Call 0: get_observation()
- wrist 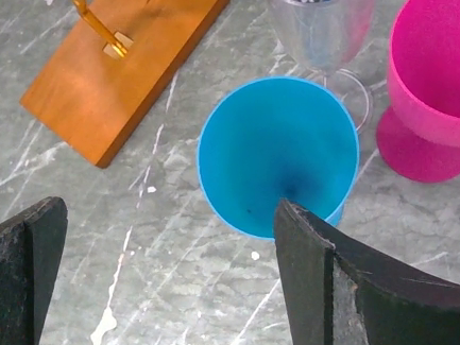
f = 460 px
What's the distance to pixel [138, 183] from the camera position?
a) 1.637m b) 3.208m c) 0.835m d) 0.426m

d)

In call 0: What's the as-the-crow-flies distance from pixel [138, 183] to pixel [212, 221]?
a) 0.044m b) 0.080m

b)

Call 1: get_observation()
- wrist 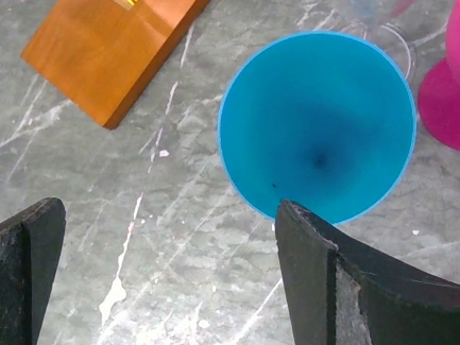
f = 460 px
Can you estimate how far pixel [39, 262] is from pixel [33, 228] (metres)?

0.011m

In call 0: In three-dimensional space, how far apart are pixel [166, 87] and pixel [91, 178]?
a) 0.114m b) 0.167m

a)

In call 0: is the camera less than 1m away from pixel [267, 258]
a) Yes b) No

a)

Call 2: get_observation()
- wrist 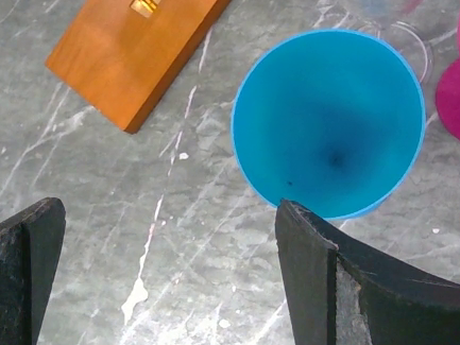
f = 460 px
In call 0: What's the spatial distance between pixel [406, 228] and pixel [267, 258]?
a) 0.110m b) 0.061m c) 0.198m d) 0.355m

a)

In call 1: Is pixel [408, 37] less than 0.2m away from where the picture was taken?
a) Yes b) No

b)

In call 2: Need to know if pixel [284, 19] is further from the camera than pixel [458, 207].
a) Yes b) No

a)

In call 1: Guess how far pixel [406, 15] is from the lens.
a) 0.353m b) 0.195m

a)

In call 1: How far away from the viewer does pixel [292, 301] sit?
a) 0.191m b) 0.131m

b)

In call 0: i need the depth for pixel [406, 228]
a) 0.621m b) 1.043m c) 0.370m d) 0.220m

c)

